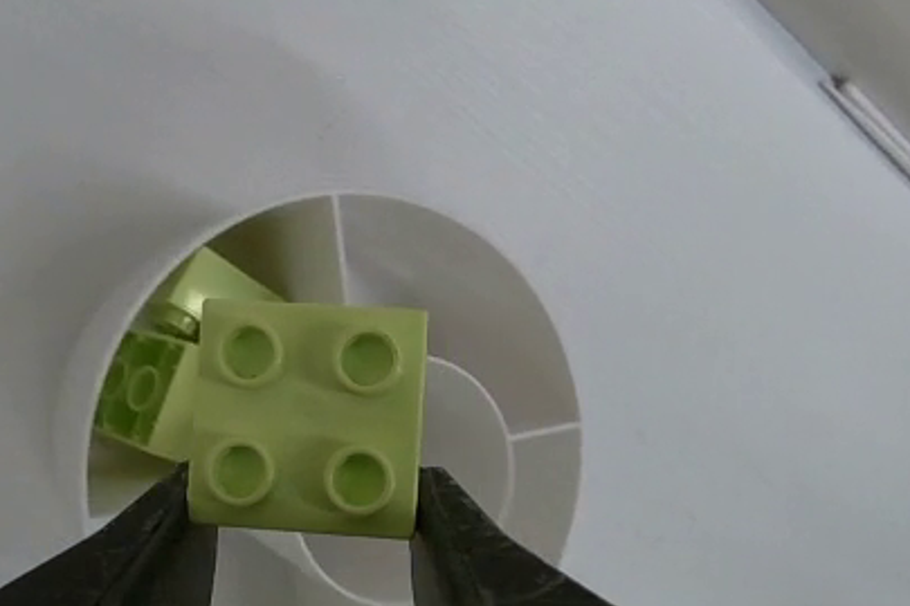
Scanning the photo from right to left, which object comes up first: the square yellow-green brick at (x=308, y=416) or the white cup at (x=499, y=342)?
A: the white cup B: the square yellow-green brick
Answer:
A
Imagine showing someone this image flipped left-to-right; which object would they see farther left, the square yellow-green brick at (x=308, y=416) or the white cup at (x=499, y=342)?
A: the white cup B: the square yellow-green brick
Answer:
A
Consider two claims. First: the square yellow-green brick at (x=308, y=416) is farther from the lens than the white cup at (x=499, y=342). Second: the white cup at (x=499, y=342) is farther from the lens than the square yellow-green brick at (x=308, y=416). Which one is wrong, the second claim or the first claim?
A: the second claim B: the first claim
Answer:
B
